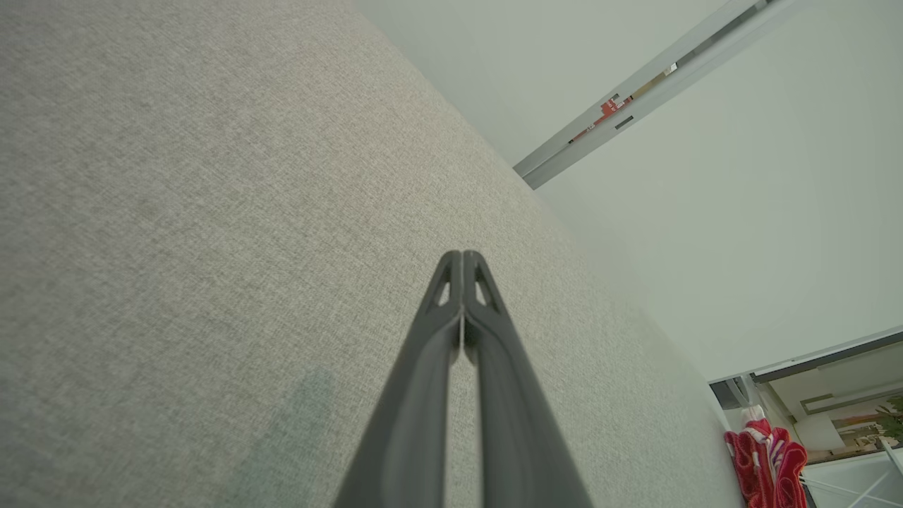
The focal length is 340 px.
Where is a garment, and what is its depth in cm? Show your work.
Position in the image: (766, 458)
Edges: (731, 456), (807, 456)
Size in the image = 807 − 731 = 76 px
Physical size ≈ 9.3 cm
Depth = focal length × physical size / size in the image = 340 × 9.3 / 76 = 41.6 cm
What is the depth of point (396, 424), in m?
0.055
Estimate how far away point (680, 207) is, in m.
0.750
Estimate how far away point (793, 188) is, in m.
0.681
